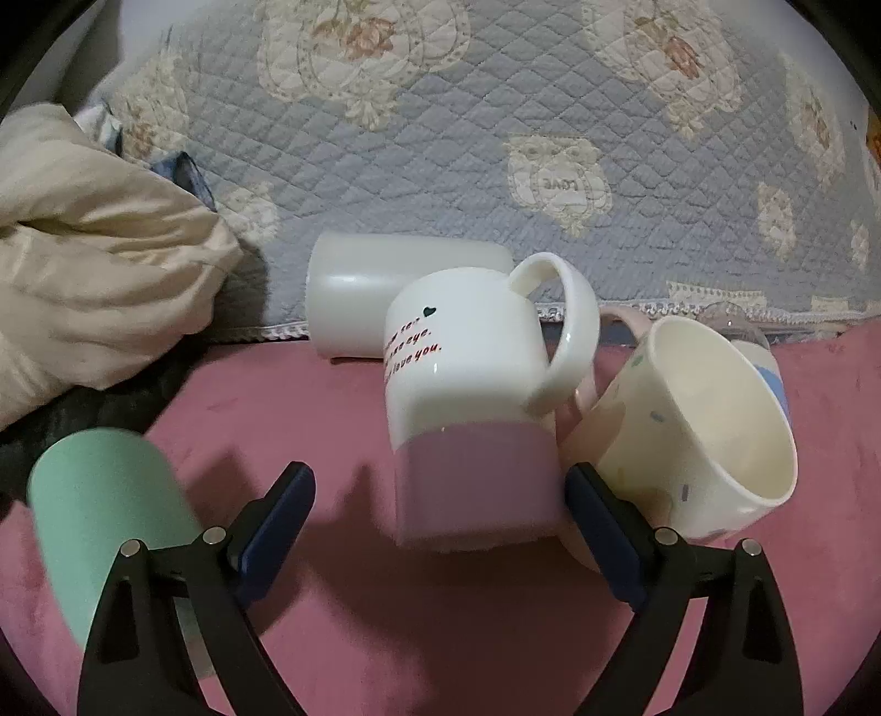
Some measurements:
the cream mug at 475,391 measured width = 0.067 m
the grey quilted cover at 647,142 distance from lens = 0.202 m
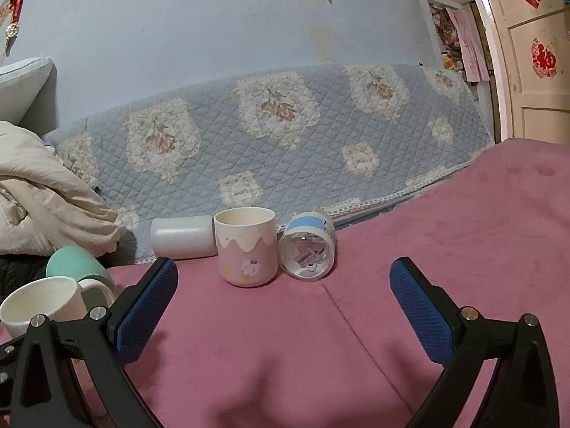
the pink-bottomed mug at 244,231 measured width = 0.075 m
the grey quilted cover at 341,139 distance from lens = 0.583 m
